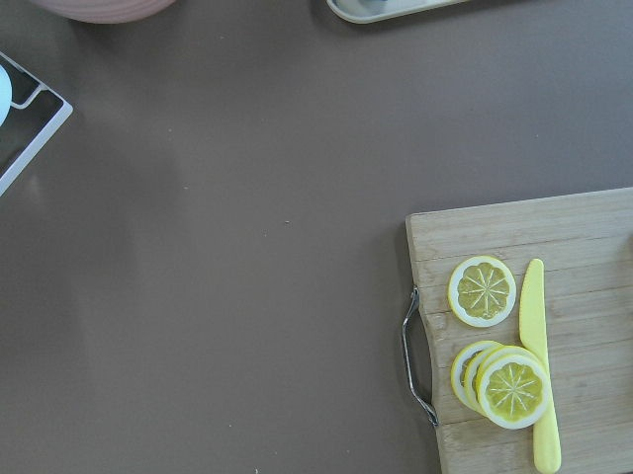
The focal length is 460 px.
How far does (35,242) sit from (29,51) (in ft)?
0.544

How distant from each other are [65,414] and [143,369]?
6.9 cm

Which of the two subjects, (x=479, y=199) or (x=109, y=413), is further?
(x=479, y=199)

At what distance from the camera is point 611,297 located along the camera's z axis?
15.46 inches

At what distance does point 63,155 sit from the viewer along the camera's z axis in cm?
38.7

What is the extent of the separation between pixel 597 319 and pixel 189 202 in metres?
0.360

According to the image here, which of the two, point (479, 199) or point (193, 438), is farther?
point (479, 199)

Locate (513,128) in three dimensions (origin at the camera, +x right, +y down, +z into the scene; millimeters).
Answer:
(179, -101, 419)

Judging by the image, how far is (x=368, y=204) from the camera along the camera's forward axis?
401 millimetres

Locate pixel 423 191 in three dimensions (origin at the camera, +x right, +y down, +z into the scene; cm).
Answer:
(9.4, -4.3, 40.6)

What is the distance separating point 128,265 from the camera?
381 millimetres

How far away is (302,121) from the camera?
1.329ft

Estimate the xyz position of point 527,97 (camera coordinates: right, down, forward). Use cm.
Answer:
(19.4, -13.1, 42.3)

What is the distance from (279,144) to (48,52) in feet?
0.700

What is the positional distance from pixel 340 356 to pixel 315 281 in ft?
0.218

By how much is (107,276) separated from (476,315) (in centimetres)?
30.4

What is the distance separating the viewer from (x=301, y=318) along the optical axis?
38.7 cm

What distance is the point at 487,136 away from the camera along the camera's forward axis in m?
0.416

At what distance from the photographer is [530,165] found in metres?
0.416

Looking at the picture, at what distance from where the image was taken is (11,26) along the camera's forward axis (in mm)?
395

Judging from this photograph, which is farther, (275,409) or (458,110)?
(458,110)
